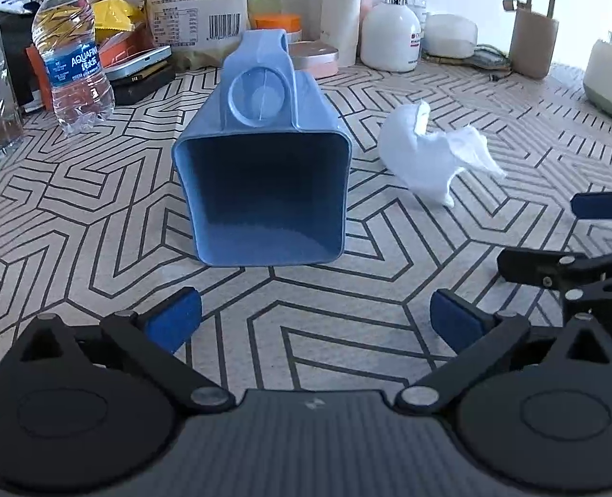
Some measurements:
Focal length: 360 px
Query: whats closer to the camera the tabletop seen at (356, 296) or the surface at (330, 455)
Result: The surface at (330, 455)
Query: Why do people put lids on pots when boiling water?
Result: A lid traps heat so the water boils faster.
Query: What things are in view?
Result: A blue plastic container, a crumpled white tissue or cloth, a water bottle, a robot gripper and various bottles and packages are on or above a patterned surface.
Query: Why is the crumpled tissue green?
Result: It isn't green; it's white.
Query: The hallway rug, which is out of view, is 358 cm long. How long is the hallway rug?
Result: The hallway rug is 358 cm long.
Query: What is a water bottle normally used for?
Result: Holding drinking water
